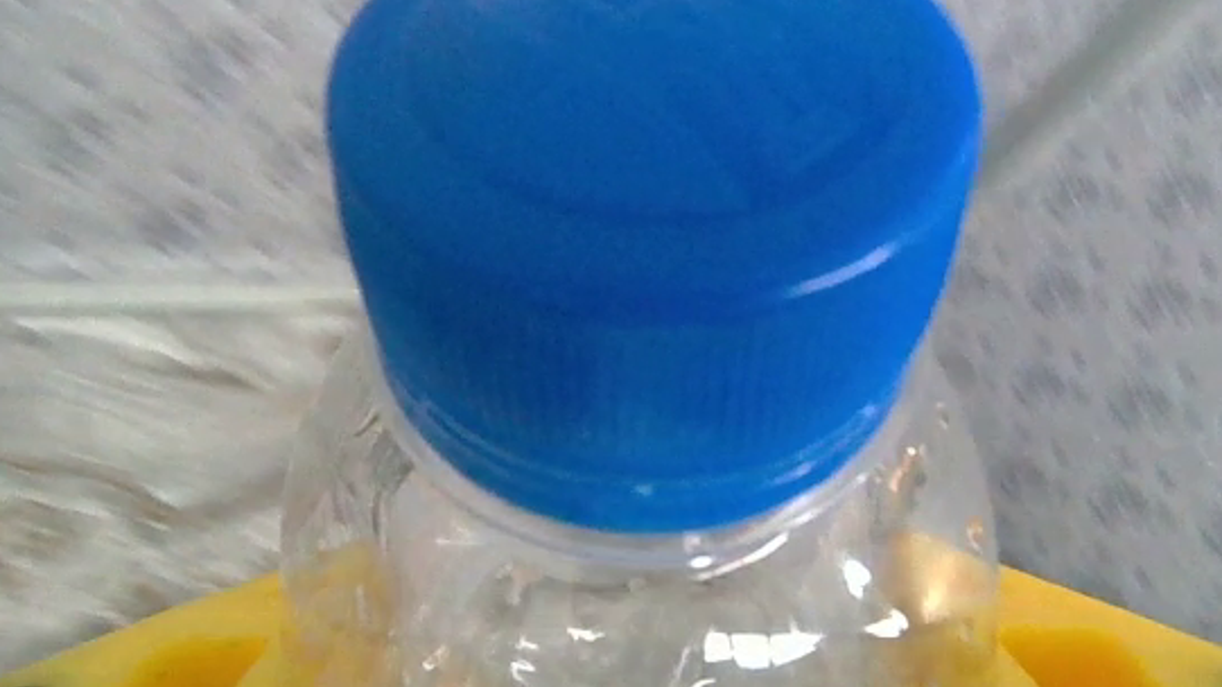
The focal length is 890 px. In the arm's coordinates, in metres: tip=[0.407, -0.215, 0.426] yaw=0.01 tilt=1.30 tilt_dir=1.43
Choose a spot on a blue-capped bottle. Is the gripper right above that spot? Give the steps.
Blue-capped bottle: pixel (717, 595)
Where the gripper would land: (626, 597)
Offset right in the image: about 0.008 m
Offset up in the image: about 0.000 m
Image right, in the arm's axes = (cos(yaw), sin(yaw)) = (cos(0.01), sin(0.01)) = (1.000, 0.010)
Image up, in the arm's axes = (-sin(yaw), cos(yaw)) = (-0.010, 1.000)
Move = offset right * image right + offset up * image up = 0.008 * (1.000, 0.010) + 0.000 * (-0.010, 1.000) = (0.008, 0.000) m
Target = tip + move = (0.407, -0.215) + (0.008, 0.000) = (0.415, -0.215) m
Length of the move = sqrt(0.008^2 + 0.000^2) = 0.008 m
Lined up (within 0.02 m)? 0.008 < 0.02, so yes
